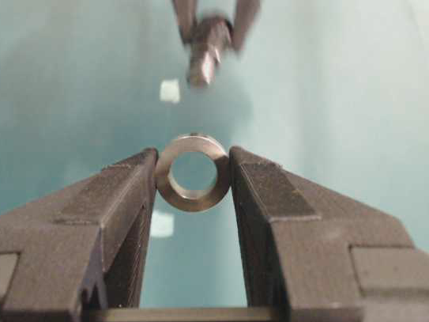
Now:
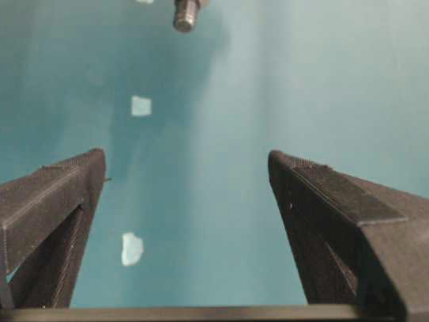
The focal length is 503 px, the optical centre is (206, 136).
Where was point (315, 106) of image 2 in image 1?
hidden
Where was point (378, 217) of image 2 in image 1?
on the gripper
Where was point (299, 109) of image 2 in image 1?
hidden
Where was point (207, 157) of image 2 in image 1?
[231, 286]
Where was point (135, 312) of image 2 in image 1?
on the gripper
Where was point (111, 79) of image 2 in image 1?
hidden
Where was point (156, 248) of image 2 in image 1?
out of view
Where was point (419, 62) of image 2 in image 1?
out of view
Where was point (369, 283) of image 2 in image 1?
on the gripper
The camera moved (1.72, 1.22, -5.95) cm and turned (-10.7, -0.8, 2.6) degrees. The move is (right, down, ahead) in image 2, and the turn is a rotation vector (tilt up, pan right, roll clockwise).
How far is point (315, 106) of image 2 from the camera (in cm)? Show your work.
Match in image 1: hidden, so can't triangulate
Depth by eye ~ 33.6 cm
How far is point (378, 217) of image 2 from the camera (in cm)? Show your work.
Match in image 1: it moves with the camera, so can't triangulate
Depth by eye ~ 8.6 cm
